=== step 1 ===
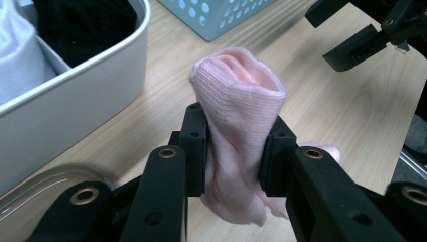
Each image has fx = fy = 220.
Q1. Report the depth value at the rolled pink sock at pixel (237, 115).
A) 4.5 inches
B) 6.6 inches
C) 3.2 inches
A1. C)

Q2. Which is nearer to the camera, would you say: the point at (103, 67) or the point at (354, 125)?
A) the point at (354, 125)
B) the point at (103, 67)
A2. B)

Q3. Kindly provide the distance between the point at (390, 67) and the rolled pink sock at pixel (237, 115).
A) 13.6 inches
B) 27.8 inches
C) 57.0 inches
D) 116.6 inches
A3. A)

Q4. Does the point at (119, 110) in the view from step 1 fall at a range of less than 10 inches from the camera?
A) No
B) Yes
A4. B)

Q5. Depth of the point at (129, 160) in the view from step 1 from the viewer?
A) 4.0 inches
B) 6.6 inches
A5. B)

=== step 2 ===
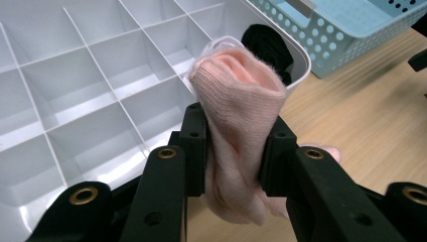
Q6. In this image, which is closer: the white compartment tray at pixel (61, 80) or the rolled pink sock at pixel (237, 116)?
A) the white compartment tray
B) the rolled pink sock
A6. B)

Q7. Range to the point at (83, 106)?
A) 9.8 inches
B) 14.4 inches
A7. A)

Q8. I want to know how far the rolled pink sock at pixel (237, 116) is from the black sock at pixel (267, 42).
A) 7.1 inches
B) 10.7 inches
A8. A)

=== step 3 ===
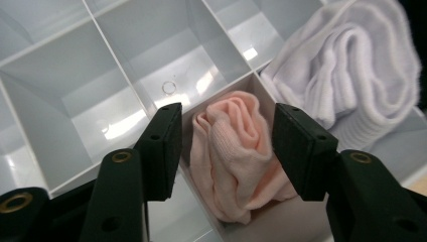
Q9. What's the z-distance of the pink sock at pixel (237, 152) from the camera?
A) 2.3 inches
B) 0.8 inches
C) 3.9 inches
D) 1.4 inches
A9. C)

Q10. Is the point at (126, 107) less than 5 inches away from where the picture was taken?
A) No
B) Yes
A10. A)

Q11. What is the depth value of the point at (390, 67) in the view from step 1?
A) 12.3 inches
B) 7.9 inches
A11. A)

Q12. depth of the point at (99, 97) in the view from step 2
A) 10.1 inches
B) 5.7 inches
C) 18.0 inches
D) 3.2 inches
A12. A)

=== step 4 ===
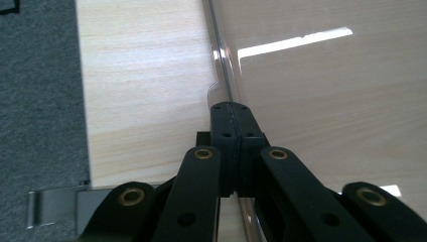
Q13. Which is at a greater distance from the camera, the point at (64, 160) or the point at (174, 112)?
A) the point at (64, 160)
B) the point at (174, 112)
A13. A)

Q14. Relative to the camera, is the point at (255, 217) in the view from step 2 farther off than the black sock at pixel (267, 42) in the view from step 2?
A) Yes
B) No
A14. B)

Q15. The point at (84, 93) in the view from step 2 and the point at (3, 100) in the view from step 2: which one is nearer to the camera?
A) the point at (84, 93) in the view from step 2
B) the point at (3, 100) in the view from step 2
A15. B)

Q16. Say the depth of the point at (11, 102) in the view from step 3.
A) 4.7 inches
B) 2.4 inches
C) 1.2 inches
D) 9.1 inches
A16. A)

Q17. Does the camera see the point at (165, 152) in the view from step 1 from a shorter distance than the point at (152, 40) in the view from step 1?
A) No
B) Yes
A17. B)

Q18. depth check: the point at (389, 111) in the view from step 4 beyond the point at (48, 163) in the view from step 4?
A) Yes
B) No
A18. B)

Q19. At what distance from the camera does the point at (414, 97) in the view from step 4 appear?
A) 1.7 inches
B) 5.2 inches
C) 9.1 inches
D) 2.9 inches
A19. B)

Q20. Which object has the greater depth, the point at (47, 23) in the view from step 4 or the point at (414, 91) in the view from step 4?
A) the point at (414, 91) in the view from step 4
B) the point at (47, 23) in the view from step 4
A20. B)

